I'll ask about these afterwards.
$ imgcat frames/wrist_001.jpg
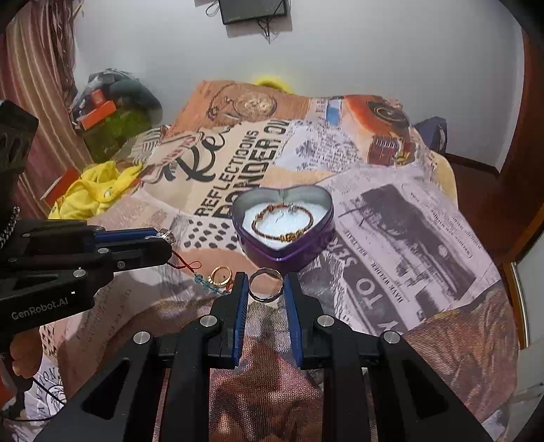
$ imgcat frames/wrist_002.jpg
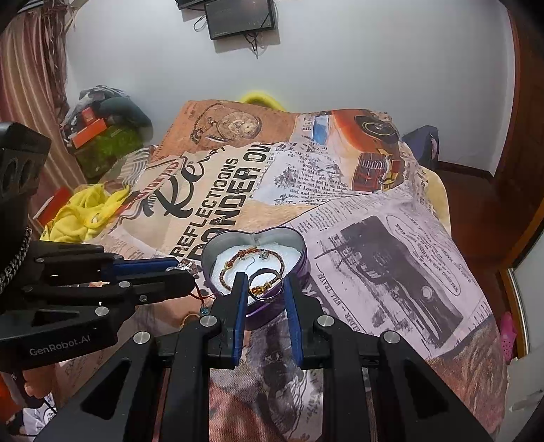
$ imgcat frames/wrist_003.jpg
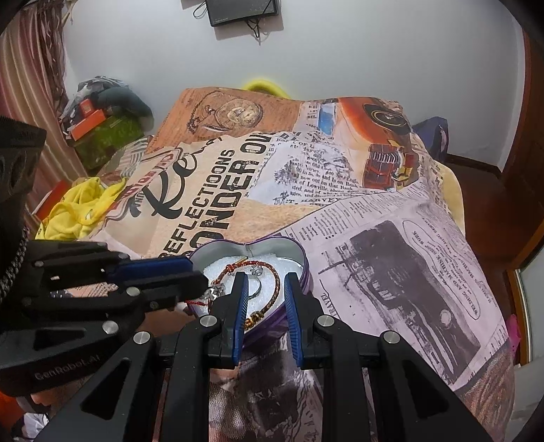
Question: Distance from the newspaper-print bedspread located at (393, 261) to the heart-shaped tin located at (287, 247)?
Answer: About 101 mm.

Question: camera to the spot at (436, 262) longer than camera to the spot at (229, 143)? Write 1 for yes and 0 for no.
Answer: 0

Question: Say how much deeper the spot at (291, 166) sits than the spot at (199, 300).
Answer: About 152 mm.

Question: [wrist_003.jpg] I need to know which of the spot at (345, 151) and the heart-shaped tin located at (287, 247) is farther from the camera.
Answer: The spot at (345, 151).

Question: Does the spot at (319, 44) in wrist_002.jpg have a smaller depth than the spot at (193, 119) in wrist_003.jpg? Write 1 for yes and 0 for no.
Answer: 0

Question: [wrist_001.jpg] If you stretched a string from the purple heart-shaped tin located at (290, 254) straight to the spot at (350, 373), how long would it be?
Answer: About 120 mm.

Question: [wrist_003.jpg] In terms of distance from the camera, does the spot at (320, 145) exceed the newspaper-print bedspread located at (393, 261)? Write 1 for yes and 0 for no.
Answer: 1

